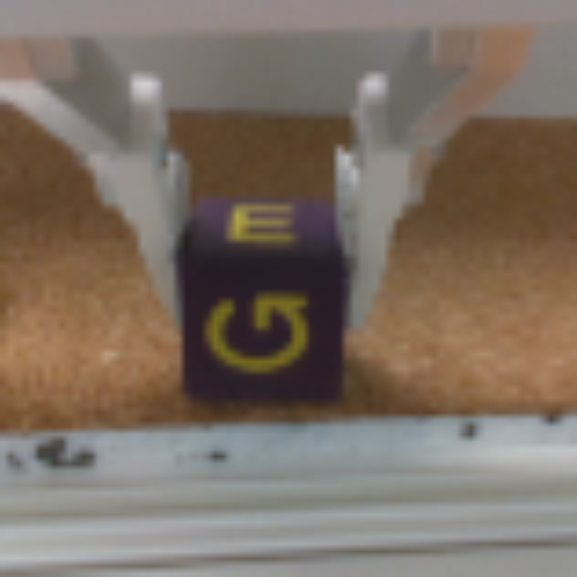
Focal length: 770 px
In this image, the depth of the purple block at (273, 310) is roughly 6.8 inches.
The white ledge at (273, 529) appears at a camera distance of 6.7 inches.
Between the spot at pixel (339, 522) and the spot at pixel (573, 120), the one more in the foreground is the spot at pixel (339, 522).
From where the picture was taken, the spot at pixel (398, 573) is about 6.3 inches away.
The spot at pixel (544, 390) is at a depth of 8.1 inches.
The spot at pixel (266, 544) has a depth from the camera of 6.5 inches.
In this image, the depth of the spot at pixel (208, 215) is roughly 7.1 inches.
